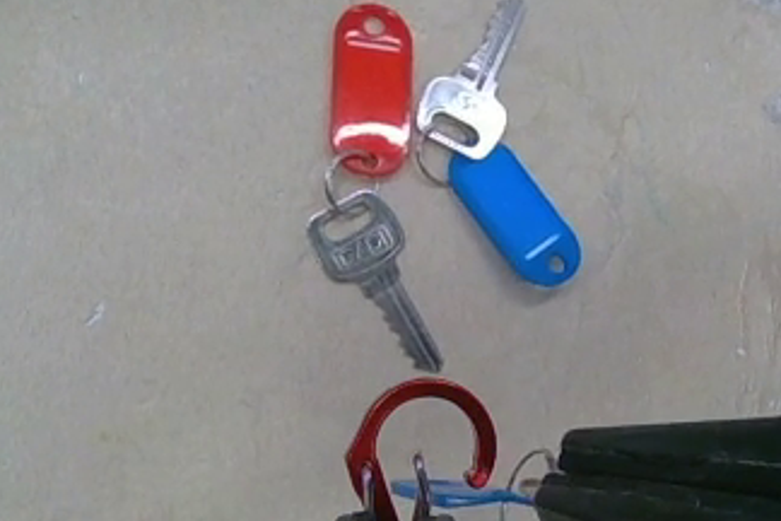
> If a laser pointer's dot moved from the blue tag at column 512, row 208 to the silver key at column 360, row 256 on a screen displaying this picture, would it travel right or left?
left
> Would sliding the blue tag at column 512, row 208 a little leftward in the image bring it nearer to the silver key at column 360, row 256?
yes
